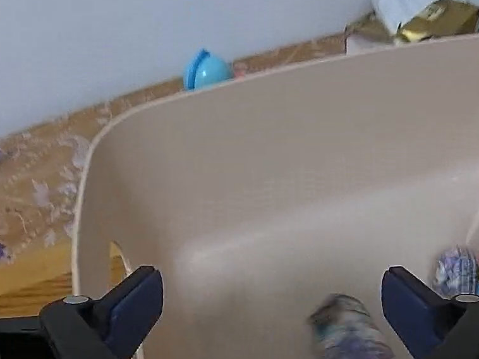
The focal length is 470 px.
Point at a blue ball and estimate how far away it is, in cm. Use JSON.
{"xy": [205, 67], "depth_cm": 40.5}
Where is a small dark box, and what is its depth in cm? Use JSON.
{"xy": [351, 343], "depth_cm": 24.0}
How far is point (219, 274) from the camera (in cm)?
30.8
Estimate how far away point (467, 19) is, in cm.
44.0
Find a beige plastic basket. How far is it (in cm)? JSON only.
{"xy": [248, 102], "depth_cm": 27.1}
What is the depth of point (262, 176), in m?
0.304
